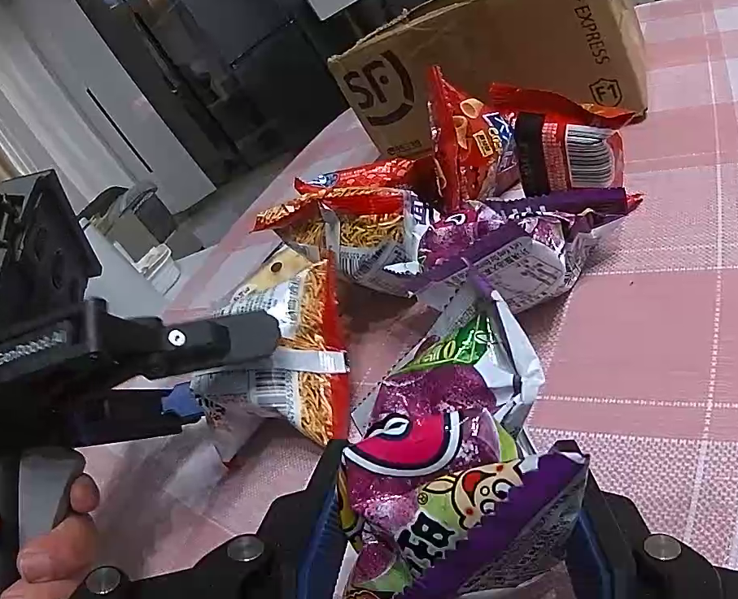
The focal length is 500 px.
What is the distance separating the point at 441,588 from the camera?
8.6 centimetres

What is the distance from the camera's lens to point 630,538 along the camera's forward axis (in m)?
0.073

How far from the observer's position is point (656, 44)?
0.367 m

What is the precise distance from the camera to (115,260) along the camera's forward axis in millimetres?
845

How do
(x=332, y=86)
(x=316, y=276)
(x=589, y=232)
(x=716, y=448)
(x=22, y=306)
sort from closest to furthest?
1. (x=716, y=448)
2. (x=22, y=306)
3. (x=589, y=232)
4. (x=316, y=276)
5. (x=332, y=86)

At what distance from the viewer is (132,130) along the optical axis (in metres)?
3.495

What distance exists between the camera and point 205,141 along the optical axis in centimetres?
336.0

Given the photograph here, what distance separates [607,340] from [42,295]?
22.9 centimetres

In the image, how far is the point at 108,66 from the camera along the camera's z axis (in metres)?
3.094

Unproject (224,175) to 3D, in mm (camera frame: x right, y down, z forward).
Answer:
(-1089, -918, 3548)

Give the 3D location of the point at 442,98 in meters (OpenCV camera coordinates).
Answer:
(0.037, -0.110, 0.257)

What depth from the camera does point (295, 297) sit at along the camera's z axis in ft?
0.795

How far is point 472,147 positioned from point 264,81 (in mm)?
2755

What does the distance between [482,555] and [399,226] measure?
16.3 cm

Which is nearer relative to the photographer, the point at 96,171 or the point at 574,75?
the point at 574,75

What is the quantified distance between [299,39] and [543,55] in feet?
7.916

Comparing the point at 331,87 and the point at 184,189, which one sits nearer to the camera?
the point at 331,87

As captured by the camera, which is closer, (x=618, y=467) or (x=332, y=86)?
(x=618, y=467)

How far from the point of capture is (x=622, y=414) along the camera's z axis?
157 mm

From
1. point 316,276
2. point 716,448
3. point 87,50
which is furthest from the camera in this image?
point 87,50

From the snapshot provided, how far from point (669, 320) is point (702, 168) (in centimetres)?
11.3

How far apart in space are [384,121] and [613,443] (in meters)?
0.312

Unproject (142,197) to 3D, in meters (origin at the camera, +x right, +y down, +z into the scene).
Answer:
(-1.056, -0.473, 2.114)
